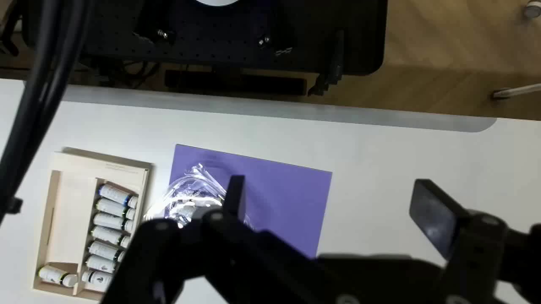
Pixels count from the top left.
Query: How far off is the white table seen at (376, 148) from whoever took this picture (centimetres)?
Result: 65.2 cm
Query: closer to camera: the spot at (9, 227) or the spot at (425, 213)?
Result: the spot at (425, 213)
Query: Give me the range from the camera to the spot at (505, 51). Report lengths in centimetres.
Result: 158.5 cm
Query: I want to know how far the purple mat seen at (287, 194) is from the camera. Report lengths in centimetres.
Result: 64.9 cm
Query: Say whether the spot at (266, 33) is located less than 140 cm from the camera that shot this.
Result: yes
